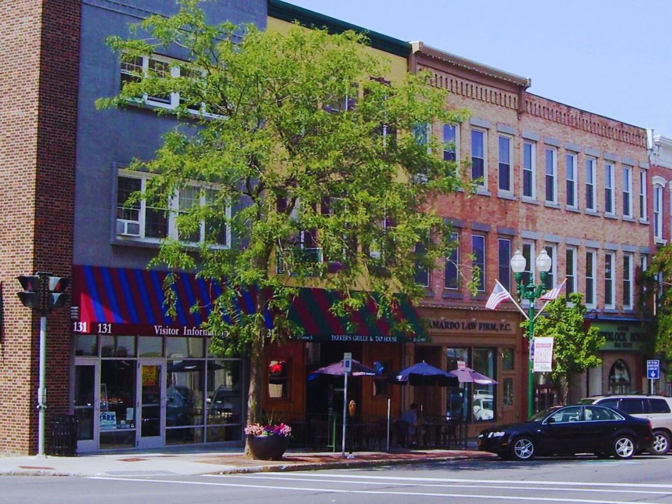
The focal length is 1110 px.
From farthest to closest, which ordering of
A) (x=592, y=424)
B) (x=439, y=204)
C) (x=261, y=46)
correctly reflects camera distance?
1. (x=439, y=204)
2. (x=592, y=424)
3. (x=261, y=46)

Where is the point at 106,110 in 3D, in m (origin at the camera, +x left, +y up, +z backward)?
(5.47, 3.38, -26.44)

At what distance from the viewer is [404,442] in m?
31.0

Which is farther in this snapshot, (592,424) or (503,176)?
(503,176)

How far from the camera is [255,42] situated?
23.8 metres

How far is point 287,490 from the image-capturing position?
1891 cm

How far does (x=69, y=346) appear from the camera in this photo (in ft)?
83.4

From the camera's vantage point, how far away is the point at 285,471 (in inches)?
939

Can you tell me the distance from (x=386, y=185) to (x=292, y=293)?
3103 millimetres

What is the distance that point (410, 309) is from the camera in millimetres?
33156

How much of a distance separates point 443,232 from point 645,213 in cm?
2199

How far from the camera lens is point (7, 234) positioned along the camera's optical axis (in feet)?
83.1

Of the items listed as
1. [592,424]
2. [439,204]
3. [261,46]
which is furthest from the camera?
[439,204]

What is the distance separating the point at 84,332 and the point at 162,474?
4.42 m

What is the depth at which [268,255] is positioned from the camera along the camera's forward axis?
966 inches

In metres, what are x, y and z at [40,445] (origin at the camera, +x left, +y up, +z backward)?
(6.47, -4.23, -24.30)

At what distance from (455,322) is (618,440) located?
8204 millimetres

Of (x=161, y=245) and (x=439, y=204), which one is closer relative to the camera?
(x=161, y=245)

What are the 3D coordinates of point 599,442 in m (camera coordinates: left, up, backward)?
(-6.66, -4.80, -28.09)

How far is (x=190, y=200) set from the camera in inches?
1101

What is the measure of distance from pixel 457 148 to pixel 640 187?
12.3 metres

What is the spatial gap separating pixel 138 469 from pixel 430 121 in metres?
9.75

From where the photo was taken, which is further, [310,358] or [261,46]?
[310,358]
